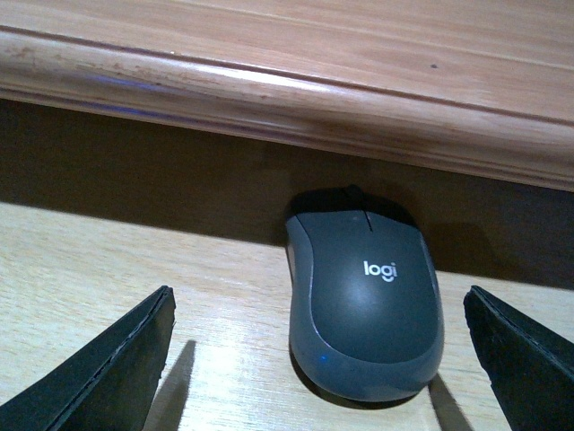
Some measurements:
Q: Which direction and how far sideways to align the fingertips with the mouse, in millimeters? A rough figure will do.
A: The left/right displacement of the mouse relative to the tool tip is 17 mm to the right.
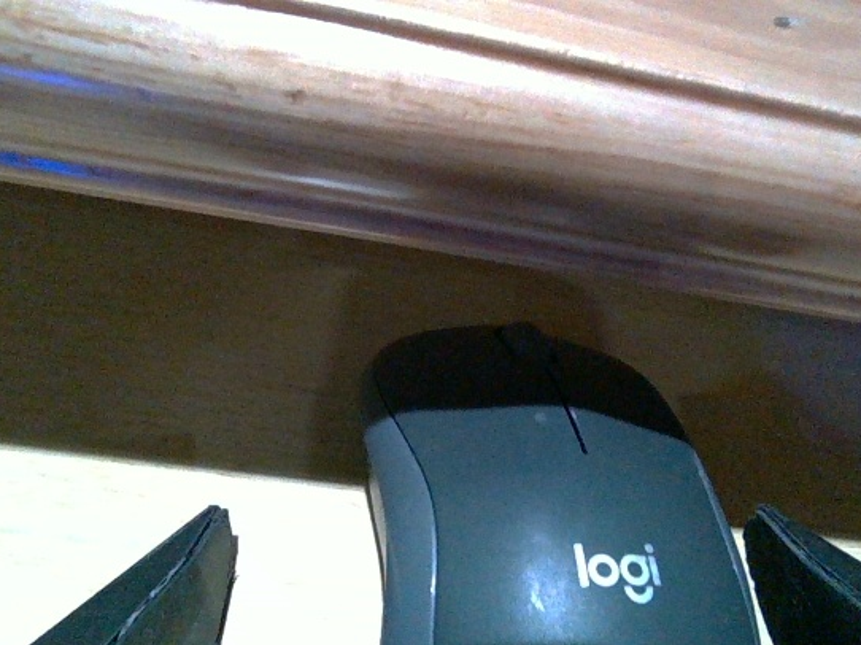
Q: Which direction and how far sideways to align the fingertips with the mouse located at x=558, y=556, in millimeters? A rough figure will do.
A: The left/right displacement of the mouse located at x=558, y=556 relative to the tool tip is 10 mm to the right.
